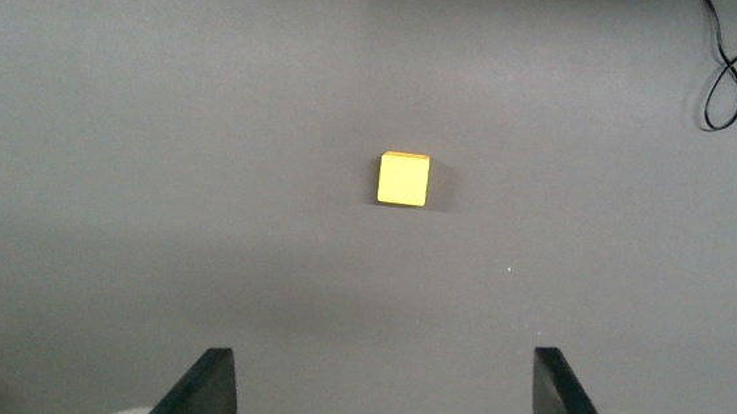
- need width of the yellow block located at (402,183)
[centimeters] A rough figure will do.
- 5 cm
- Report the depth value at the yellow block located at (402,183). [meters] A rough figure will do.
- 0.54 m
